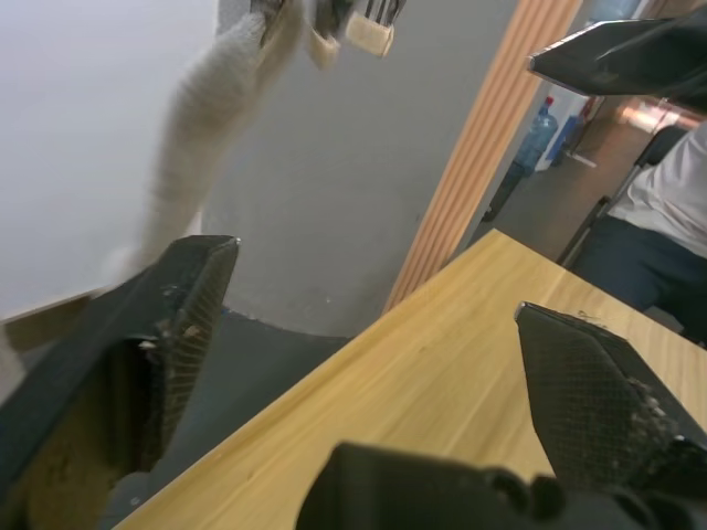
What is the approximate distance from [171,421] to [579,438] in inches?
2.80

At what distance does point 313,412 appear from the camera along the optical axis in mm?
289

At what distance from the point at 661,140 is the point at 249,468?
3.560 feet

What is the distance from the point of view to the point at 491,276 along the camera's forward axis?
0.427m

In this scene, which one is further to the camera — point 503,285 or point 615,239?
point 615,239

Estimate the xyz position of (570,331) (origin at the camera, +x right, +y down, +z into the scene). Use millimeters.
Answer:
(44, 14, 87)

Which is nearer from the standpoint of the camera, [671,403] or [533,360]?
[671,403]

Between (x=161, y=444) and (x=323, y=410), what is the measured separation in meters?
0.232

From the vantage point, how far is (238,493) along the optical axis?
0.782 ft

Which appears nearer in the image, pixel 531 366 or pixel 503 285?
pixel 531 366

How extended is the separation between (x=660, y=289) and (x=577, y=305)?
0.642 metres

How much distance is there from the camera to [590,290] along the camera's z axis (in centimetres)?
43.0

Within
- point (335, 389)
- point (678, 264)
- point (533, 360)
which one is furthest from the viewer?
point (678, 264)

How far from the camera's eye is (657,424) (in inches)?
2.55

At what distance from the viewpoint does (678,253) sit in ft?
2.884

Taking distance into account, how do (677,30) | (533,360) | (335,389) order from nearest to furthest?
(533,360) → (677,30) → (335,389)

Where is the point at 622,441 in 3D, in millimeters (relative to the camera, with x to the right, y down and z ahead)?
(43, 28, 69)

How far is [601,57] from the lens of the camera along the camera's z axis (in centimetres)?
15.3

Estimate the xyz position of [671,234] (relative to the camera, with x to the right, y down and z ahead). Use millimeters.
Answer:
(656, -61, 887)

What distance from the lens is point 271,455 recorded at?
26.0cm

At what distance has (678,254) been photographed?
34.59 inches

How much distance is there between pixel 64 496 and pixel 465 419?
264mm
